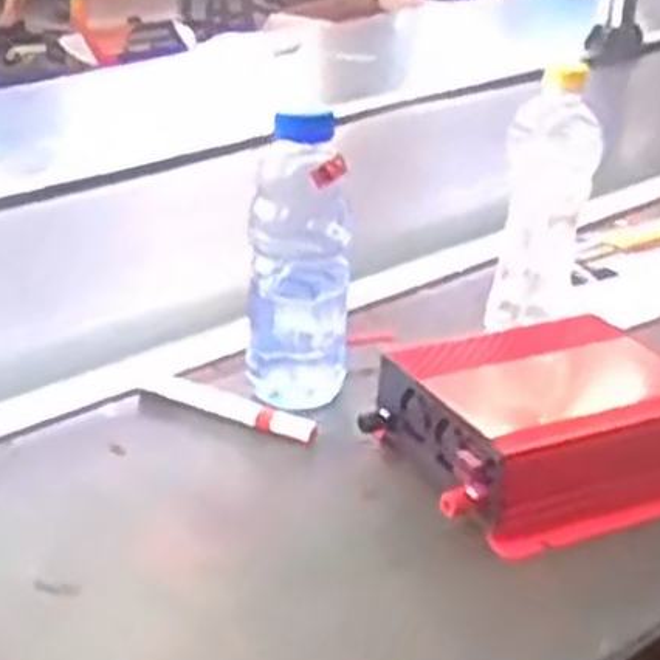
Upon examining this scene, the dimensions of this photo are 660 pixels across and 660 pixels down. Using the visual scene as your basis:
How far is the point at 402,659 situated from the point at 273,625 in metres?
0.070

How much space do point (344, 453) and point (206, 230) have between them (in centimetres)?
43.2

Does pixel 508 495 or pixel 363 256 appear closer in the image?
pixel 508 495

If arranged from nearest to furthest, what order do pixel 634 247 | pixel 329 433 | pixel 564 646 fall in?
pixel 564 646, pixel 329 433, pixel 634 247

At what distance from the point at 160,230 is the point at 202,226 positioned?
5.3cm

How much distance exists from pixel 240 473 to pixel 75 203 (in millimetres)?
550

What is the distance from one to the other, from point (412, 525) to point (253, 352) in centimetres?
20.3

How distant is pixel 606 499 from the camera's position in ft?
2.342

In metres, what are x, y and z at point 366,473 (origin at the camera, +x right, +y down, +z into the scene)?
(0.023, 0.091, 0.746)

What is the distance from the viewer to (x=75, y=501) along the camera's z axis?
0.709m

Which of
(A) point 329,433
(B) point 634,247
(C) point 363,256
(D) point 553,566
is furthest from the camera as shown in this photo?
(C) point 363,256

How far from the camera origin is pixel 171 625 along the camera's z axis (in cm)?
60.9

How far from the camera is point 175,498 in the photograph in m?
0.715

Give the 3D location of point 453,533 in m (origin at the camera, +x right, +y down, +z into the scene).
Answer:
(0.072, 0.119, 0.686)

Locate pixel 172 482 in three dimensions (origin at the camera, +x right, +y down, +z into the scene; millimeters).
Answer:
(-99, 96, 731)

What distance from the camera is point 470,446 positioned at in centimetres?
68.1

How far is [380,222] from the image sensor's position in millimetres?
1538

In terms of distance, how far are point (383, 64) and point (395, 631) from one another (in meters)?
1.745

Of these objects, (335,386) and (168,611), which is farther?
(335,386)

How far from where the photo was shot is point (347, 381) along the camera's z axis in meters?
0.879

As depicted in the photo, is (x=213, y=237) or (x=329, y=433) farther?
(x=213, y=237)

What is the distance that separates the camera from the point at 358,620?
2.009ft

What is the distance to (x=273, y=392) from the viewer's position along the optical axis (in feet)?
2.700
